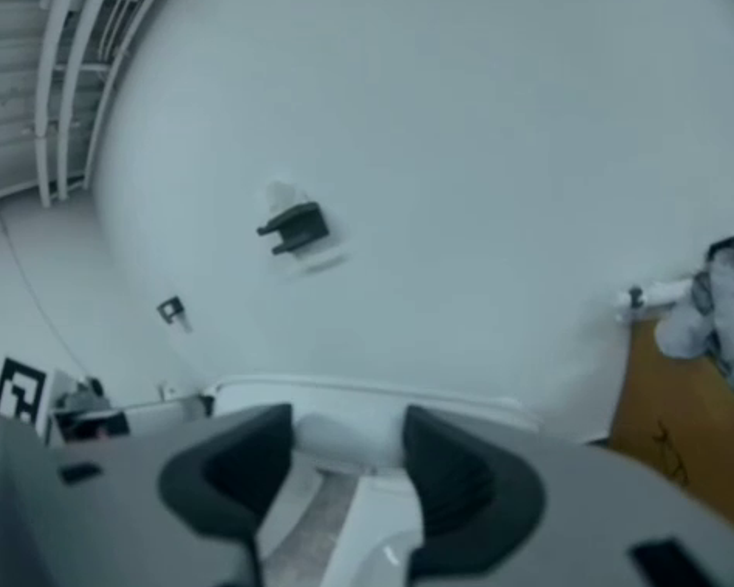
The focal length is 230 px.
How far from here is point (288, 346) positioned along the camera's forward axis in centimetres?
90.6

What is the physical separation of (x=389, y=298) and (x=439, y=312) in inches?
5.53

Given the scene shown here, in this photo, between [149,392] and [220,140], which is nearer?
[220,140]

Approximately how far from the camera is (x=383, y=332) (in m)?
0.707

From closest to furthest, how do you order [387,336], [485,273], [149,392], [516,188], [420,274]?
[516,188]
[485,273]
[420,274]
[387,336]
[149,392]

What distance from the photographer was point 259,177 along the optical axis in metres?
0.643

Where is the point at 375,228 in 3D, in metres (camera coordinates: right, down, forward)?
(0.023, -0.168, 0.590)

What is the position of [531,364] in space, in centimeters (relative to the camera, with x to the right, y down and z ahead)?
(46.1, 19.6, 57.1)

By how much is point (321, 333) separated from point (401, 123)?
680mm

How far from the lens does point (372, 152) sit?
1.684ft

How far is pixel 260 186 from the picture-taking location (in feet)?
2.154

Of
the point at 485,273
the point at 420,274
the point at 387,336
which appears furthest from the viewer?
the point at 387,336

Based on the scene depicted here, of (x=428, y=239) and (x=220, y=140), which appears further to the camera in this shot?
(x=220, y=140)

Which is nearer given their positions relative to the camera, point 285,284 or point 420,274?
point 420,274

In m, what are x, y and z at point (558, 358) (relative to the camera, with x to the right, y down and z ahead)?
(0.524, 0.175, 0.536)

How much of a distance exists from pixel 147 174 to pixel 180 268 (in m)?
0.567

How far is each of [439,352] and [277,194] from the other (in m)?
0.637

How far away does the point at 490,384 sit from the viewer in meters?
0.643

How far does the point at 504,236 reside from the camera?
0.487 meters

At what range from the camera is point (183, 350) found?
1468 millimetres

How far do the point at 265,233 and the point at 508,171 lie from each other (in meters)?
0.628

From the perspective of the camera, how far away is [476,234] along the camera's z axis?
1.670ft

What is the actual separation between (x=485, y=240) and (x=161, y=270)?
65.67 inches
